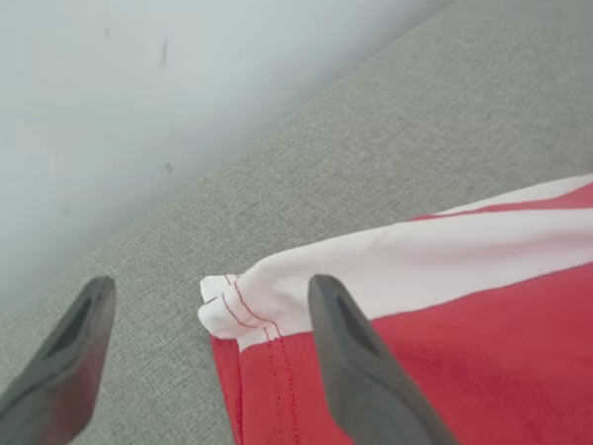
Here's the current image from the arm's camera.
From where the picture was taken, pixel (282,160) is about 0.259 meters away.
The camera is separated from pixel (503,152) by 0.246 meters.
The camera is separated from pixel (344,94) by 0.295 meters.
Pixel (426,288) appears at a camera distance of 0.184 meters.
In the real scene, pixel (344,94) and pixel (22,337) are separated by 0.220 meters, point to point.
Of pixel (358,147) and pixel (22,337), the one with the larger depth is pixel (358,147).
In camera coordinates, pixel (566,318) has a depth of 0.174 meters.
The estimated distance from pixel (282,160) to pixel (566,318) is 0.146 meters.
